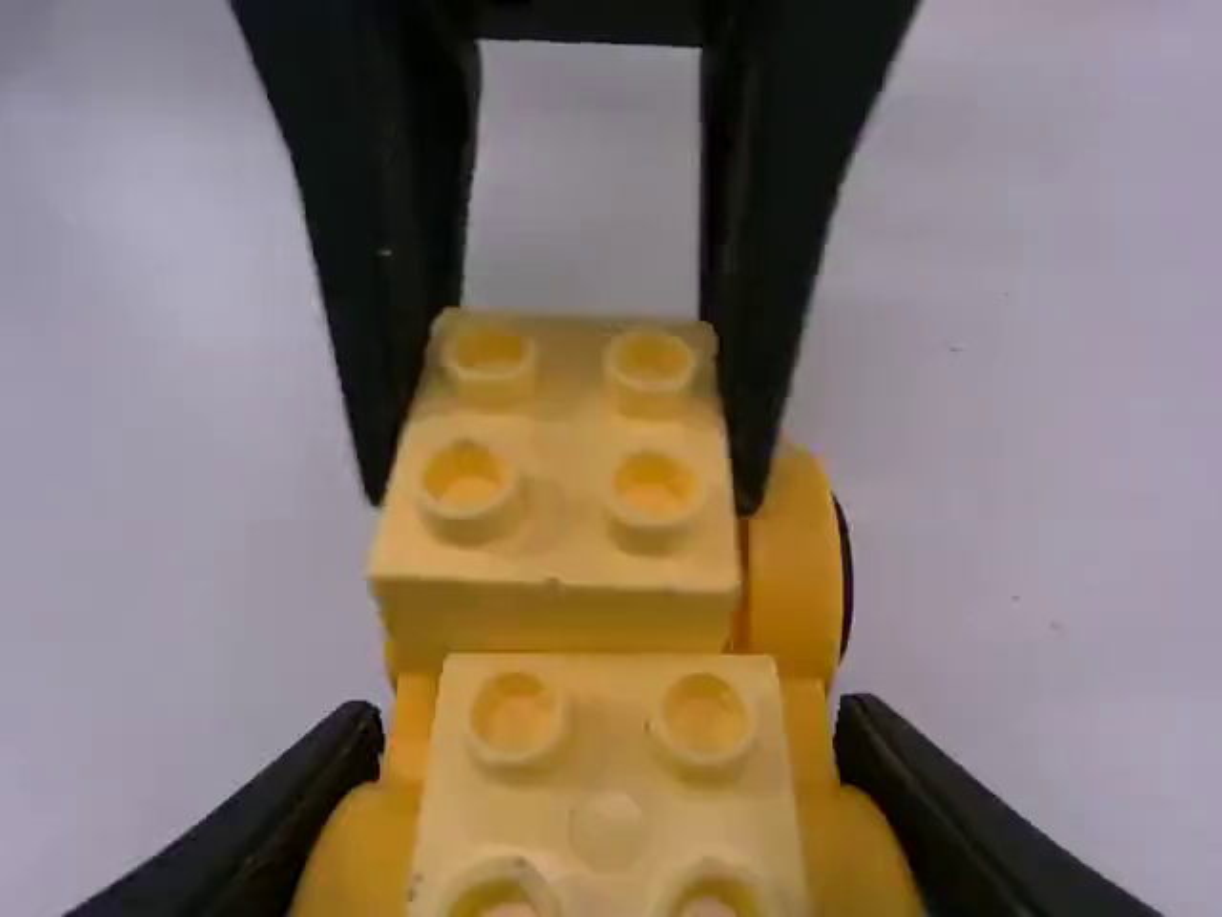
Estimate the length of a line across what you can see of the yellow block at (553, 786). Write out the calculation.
Real span ≈ 3.1 cm
Endpoints: (426, 786), (789, 786)
Span in the image = 789 - 426 = 363 px
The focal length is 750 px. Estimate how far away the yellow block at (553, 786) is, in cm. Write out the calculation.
Depth = focal length × real span / span in the image = 750 × 3.1 / 363 = 6.4 cm
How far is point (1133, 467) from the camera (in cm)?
14.1
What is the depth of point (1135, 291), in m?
0.176
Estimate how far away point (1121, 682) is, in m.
0.114
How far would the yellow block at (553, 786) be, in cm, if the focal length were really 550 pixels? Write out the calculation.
Depth = focal length × real span / span in the image = 550 × 3.1 / 363 = 4.7 cm
